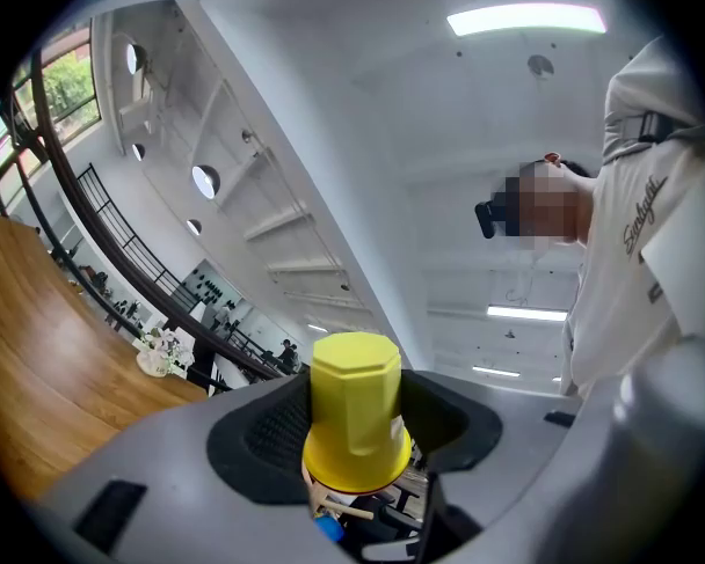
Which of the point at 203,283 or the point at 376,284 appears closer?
the point at 376,284

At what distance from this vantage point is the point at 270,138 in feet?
3.292

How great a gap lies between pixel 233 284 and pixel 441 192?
6767 mm

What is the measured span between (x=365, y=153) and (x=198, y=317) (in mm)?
5208

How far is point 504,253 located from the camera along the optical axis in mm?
2223

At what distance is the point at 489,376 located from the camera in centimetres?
422.3

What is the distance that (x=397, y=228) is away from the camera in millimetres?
2401

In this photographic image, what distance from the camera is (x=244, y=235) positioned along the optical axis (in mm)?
5520

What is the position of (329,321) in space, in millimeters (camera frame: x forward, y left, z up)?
(6750, 890, -1558)

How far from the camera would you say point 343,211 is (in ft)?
4.920

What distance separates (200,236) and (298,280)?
3.538 m

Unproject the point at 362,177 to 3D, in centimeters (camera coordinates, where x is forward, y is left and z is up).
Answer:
(173.5, -10.8, 113.7)

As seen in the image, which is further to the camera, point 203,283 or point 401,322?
point 203,283

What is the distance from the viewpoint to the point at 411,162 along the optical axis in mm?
2049

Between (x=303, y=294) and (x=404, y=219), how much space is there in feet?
15.394

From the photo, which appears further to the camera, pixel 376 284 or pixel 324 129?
pixel 376 284

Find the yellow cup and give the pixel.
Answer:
[353,390]

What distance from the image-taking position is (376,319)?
2467 mm
